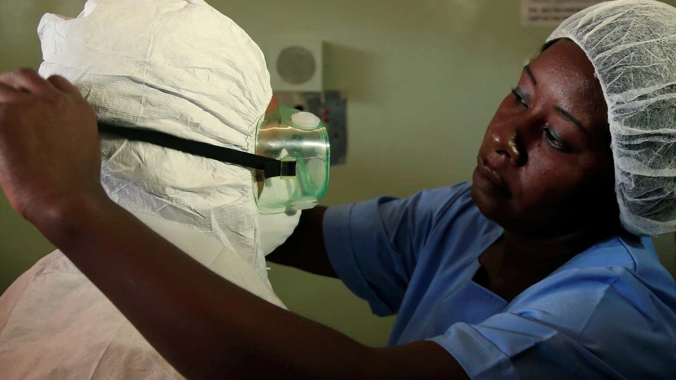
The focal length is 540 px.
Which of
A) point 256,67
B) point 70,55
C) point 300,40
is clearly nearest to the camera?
point 70,55

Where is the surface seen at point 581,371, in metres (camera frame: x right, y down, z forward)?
(0.26, 0.19, 0.58)

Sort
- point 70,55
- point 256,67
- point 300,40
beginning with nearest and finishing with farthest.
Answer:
point 70,55, point 256,67, point 300,40

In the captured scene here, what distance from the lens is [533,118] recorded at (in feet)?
2.47

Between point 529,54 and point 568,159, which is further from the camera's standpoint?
point 529,54

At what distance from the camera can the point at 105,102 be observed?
55 centimetres

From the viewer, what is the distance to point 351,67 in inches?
57.3

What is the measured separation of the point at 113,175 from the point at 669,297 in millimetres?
701

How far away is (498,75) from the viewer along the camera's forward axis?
1.51 meters

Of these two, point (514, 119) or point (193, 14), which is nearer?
point (193, 14)

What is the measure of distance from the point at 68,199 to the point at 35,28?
41.3 inches

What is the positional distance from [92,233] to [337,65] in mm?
1087

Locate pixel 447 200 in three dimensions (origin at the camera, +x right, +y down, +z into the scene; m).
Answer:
(0.20, 0.02, 1.00)

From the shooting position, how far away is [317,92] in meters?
1.44

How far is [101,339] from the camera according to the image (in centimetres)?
59

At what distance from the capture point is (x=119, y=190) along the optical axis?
0.60 meters

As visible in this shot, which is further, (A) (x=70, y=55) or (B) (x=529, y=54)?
(B) (x=529, y=54)

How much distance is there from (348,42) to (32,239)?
3.06 feet

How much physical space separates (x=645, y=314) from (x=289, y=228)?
18.9 inches

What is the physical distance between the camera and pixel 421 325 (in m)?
0.89

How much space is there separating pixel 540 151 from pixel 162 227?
1.66 ft

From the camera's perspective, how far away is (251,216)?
0.68m

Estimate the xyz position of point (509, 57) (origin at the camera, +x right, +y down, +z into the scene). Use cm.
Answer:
(47, -37, 151)
